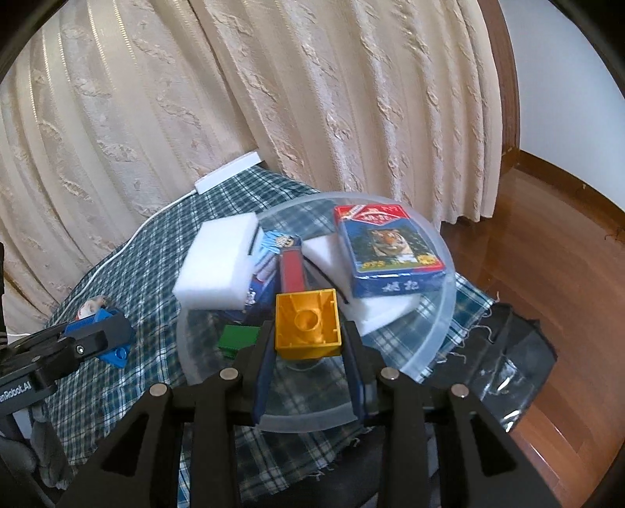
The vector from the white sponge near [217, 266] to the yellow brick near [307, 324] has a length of 0.096m.
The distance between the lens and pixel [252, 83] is 0.422m.
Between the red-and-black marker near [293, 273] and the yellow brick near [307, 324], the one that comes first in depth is the yellow brick.
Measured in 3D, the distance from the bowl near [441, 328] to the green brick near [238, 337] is 0.131m.
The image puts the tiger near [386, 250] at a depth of 0.144m.
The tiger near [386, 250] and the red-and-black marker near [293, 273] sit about 0.073m from each other.
